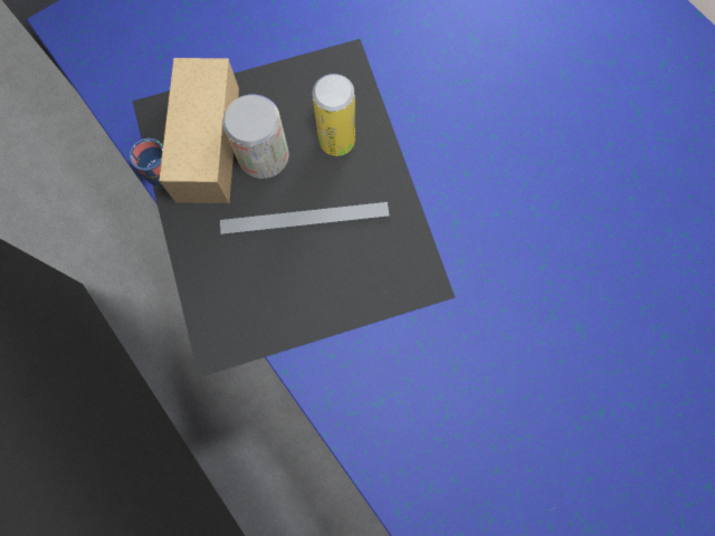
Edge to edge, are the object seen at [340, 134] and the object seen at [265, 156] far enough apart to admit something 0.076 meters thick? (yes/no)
No.
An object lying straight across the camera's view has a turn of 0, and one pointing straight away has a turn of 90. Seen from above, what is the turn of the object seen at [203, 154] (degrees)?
89°.
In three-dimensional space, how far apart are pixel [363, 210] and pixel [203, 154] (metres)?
0.229 meters.
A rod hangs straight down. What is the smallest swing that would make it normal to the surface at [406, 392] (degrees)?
0°.
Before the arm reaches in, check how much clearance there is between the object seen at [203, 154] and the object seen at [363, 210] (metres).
0.025 meters.
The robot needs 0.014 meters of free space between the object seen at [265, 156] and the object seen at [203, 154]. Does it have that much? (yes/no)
No.
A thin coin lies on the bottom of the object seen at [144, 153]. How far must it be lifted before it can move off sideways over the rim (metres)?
0.054 meters.
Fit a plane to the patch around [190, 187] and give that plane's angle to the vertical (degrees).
1°.
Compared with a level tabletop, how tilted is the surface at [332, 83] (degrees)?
0°.
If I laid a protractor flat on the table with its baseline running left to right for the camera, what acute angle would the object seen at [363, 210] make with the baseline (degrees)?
6°.
